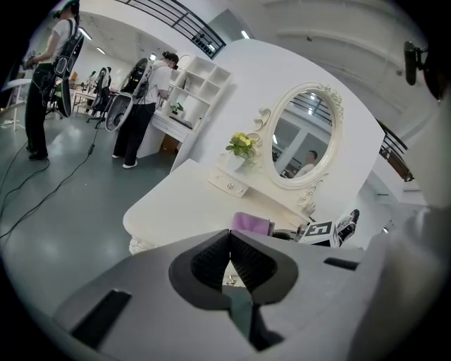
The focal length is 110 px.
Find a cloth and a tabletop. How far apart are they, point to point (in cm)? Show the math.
Cloth: at (251, 223), depth ≈ 27.5 cm
Tabletop: at (184, 205), depth ≈ 25.8 cm
Gap across the image ≈ 18.5 cm
Depth gap = 27.5 - 25.8 = 1.7 cm
Total distance = √(gap across the image² + depth gap²) = √(18.5² + 1.7²) = 18.6 cm
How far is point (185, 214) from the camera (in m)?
0.24
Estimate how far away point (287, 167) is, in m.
2.91
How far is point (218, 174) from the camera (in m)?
0.43
